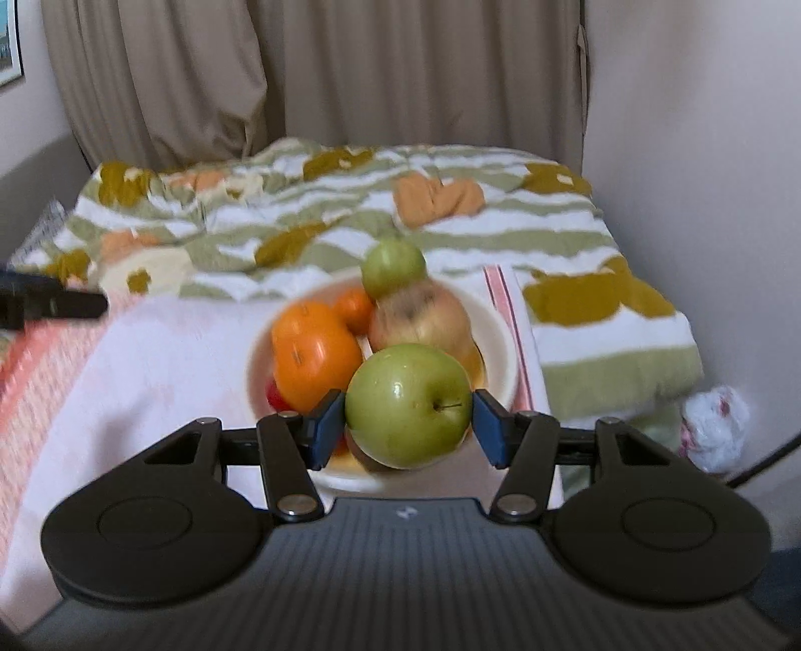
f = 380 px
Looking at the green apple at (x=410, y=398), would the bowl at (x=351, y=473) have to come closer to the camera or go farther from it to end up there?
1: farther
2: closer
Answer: 2
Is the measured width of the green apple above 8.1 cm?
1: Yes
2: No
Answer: 2
